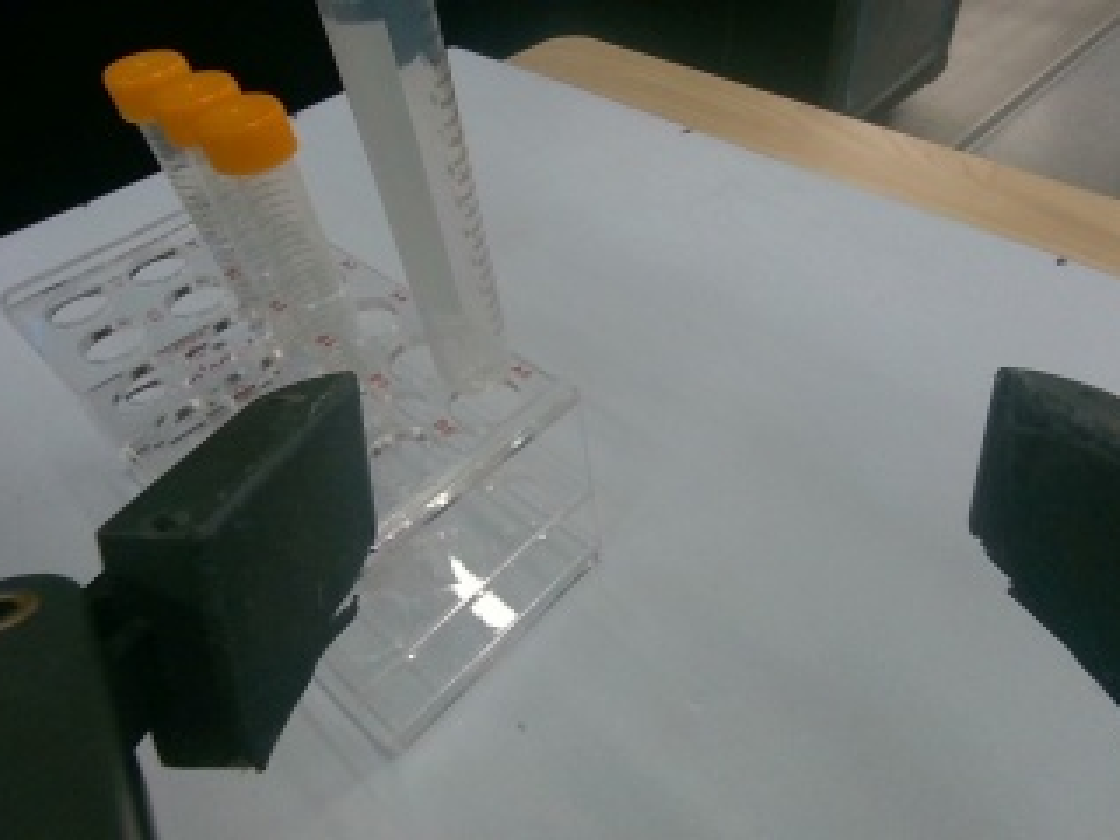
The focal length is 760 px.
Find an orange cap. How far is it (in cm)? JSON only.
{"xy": [246, 131], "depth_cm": 17.2}
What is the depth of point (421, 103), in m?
0.11
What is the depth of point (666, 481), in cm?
24.8
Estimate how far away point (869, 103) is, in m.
1.62
